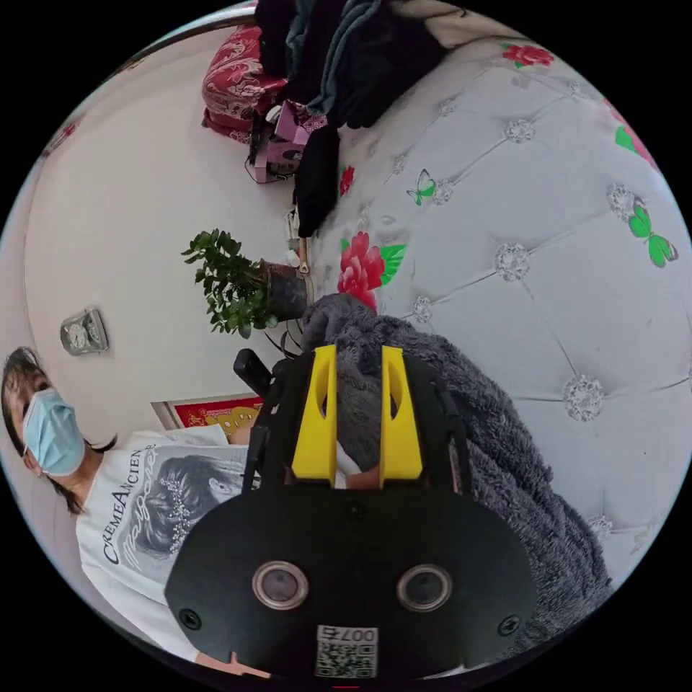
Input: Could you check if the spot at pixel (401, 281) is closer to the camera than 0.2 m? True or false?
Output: false
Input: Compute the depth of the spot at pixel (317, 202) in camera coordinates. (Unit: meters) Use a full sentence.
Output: Looking through the camera, the spot at pixel (317, 202) is about 0.512 m away.
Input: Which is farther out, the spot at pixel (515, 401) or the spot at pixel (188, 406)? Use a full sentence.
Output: Of the spot at pixel (515, 401) and the spot at pixel (188, 406), the one sitting further away is the spot at pixel (188, 406).
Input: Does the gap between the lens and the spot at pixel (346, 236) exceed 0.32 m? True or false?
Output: true
